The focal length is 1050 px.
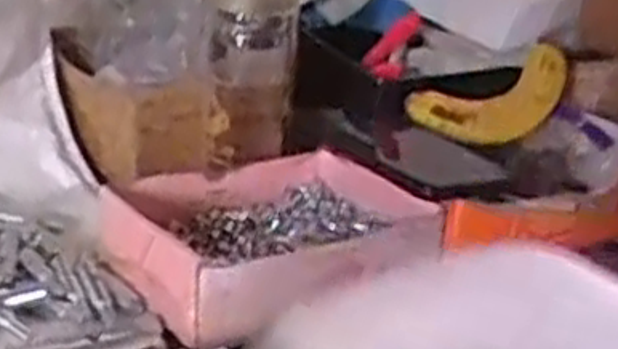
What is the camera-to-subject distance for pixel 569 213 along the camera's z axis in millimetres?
693

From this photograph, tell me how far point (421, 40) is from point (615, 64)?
0.151 metres

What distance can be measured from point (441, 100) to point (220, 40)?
17.5 centimetres

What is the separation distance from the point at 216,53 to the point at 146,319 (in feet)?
0.689

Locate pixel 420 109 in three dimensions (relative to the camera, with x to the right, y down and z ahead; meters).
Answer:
(0.082, -0.048, 0.797)

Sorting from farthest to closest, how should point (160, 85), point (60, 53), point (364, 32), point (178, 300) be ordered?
point (364, 32), point (60, 53), point (160, 85), point (178, 300)

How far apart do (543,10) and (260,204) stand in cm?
28.1

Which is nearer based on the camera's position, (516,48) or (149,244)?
(149,244)

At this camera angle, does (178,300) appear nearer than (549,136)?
Yes

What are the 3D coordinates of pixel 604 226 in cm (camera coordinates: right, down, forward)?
(19.7, 3.5, 72.7)

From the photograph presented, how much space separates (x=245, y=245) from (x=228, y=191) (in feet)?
0.145

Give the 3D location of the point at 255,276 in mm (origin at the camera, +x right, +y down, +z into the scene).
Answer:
(-29, 54, 562)

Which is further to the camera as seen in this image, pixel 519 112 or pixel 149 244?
pixel 519 112

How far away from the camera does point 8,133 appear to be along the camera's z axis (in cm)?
79.4

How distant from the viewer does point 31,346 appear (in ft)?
1.843

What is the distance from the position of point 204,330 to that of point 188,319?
11mm

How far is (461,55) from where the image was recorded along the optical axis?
0.850 meters

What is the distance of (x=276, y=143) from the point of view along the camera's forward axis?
2.601 feet

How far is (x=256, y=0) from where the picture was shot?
0.696 m

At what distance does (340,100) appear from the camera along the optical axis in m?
0.809

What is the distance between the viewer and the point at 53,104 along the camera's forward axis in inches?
32.08

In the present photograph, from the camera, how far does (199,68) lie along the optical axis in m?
0.760

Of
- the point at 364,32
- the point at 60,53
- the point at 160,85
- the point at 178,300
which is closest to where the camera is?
the point at 178,300
